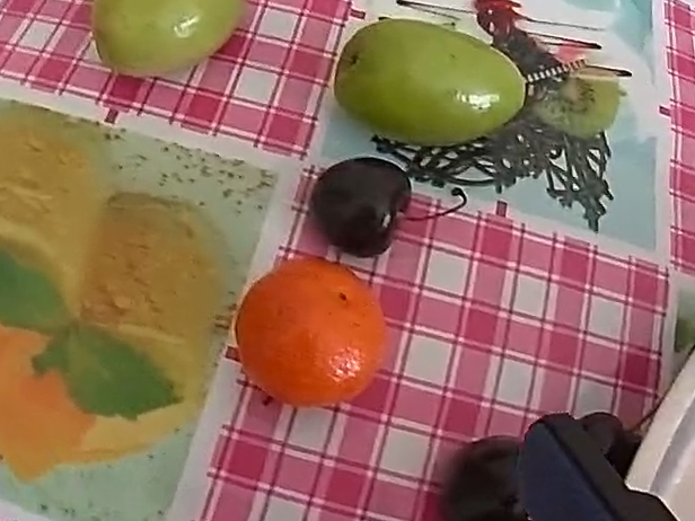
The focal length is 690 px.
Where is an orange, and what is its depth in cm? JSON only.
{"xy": [306, 327], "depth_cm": 15.7}
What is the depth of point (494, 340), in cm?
18.5
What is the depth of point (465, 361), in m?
0.183
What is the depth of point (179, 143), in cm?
20.9
